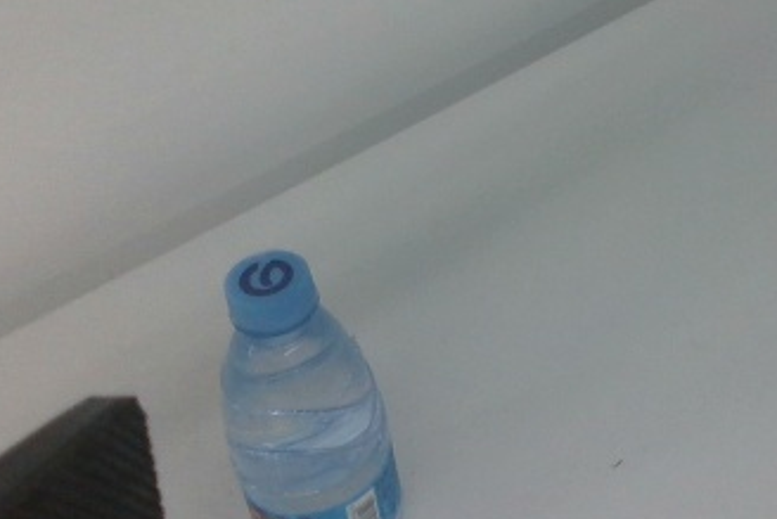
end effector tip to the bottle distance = 30.8 centimeters
